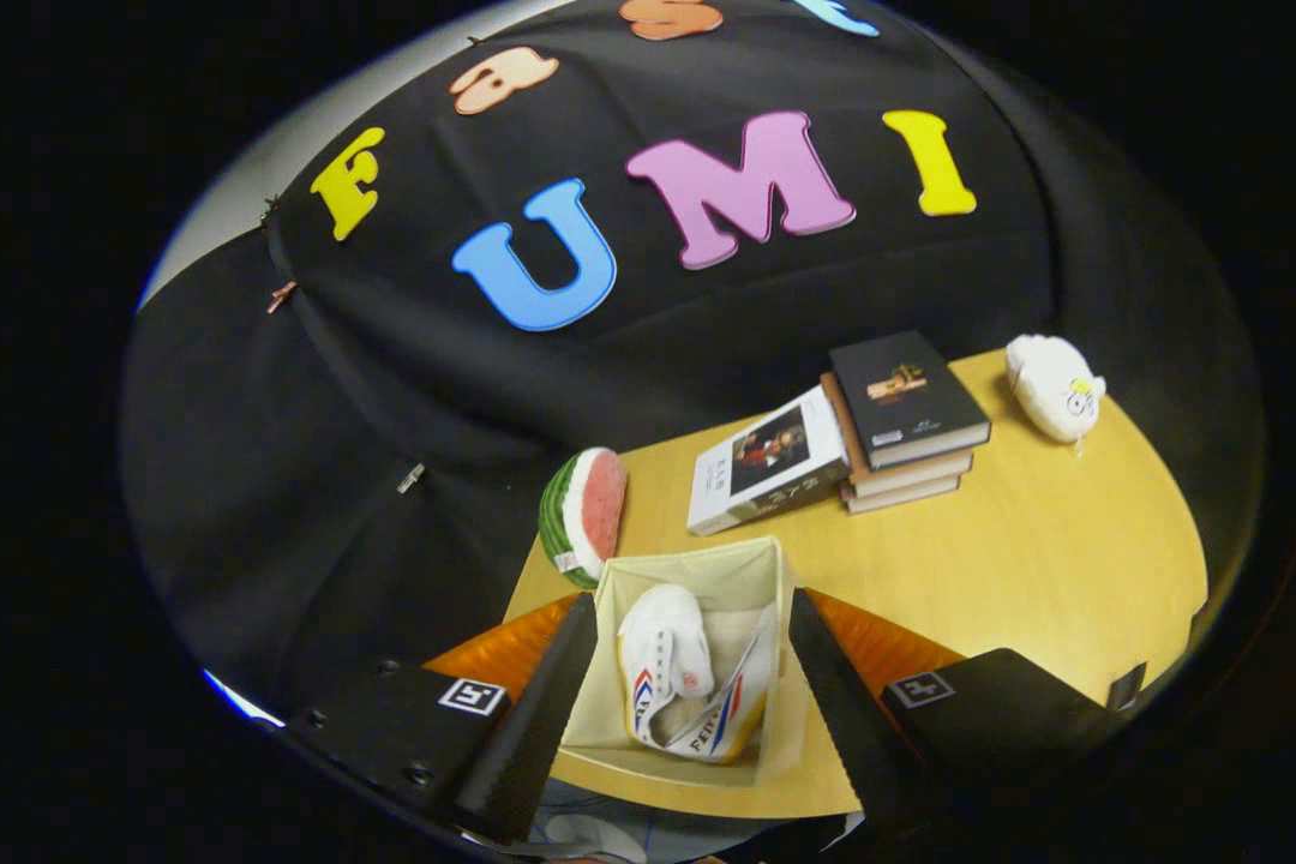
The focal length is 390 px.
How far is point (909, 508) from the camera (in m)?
0.49
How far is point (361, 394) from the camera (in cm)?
78.1
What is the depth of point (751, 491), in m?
0.54
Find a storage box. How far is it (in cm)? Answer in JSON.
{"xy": [744, 565], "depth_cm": 37.1}
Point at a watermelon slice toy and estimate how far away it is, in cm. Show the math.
Location: (585, 514)
Endpoints: (540, 510), (619, 522)
Apparent size = √((619 − 540)² + (522 − 510)²) = 80 px
Physical size ≈ 13.4 cm
Depth = focal length × physical size / apparent size = 390 × 13.4 / 80 = 65.3 cm
